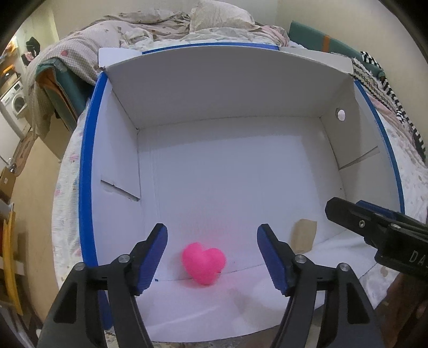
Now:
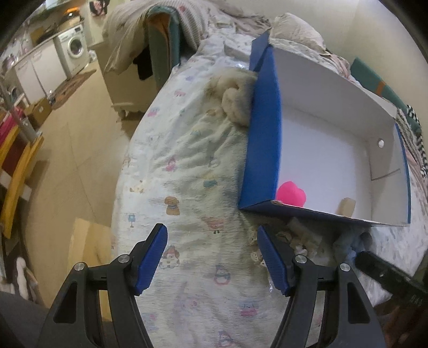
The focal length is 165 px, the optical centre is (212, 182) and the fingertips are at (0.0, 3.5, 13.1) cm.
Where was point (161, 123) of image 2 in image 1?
[64, 201]
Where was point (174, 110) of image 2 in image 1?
[70, 183]
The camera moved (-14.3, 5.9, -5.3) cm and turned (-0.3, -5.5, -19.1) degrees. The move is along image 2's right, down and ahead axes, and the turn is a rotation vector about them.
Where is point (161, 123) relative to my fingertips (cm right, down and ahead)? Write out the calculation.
Match in image 1: (64, 201)
Lens distortion: too large to triangulate
Depth ~ 27.8 cm
Right of the camera ~ -9.3 cm
Down from the camera ~ -10.8 cm
From the fingertips = (right, down, depth) - fingertips = (-9.3, -10.8, 27.8) - (0.0, 3.5, 13.1) = (-9.3, -14.3, 14.7) cm
If I closed now, would that point be between the fingertips? no
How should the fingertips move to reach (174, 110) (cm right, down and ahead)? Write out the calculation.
Match in image 1: (70, 183)
Lens distortion: too large to triangulate
Depth ~ 28.6 cm
Right of the camera ~ -7.2 cm
Down from the camera ~ -13.5 cm
From the fingertips = (right, down, depth) - fingertips = (-7.2, -13.5, 28.6) - (0.0, 3.5, 13.1) = (-7.2, -17.0, 15.5) cm
If I closed now, would that point be between the fingertips? no
